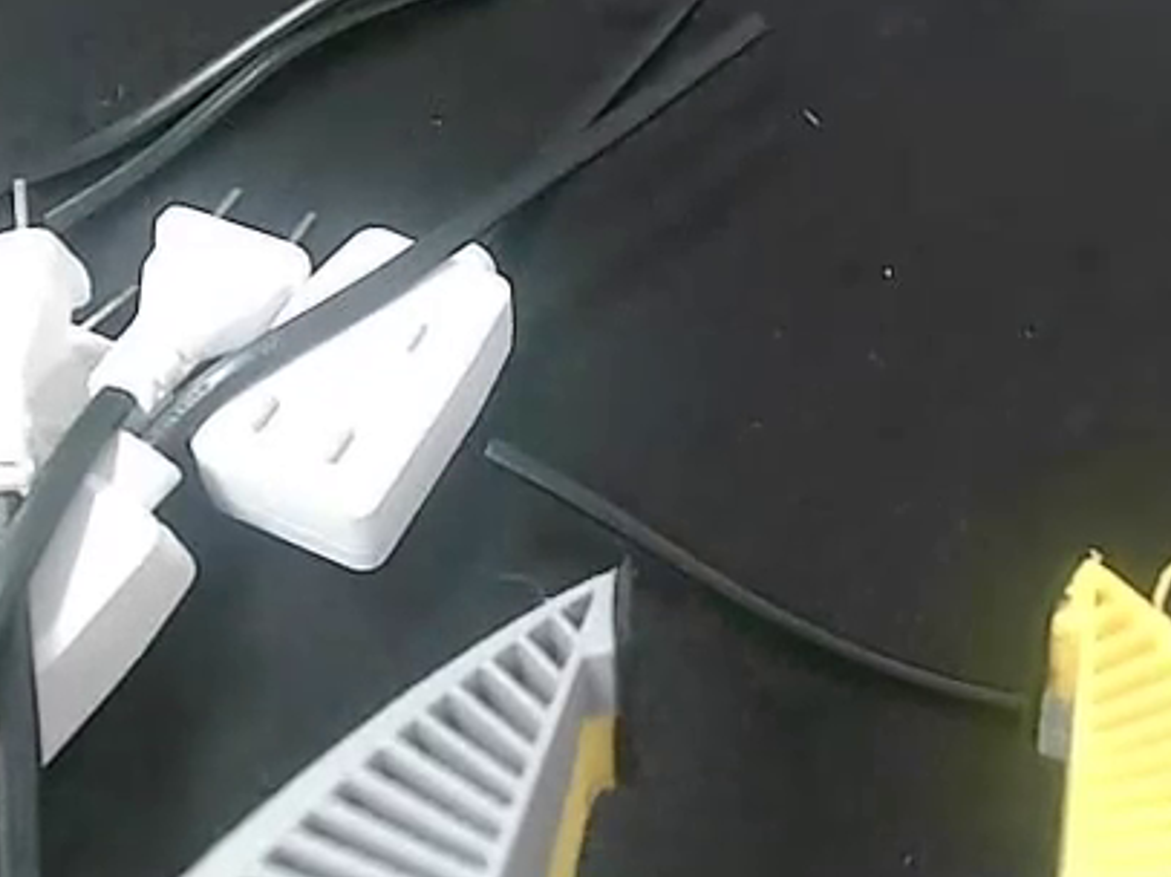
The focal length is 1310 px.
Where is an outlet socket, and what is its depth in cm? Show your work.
Pixel: (359, 396)
Opposite edges: (247, 521), (513, 348)
Apparent span = √((513 - 247)² + (521 - 348)²) = 317 px
Physical span ≈ 4.9 cm
Depth = focal length × physical span / apparent span = 1310 × 4.9 / 317 = 20.2 cm
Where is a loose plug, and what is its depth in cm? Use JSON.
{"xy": [206, 281], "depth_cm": 20.1}
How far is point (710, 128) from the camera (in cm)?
26.6
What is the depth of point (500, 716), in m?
0.104
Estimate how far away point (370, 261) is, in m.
0.210
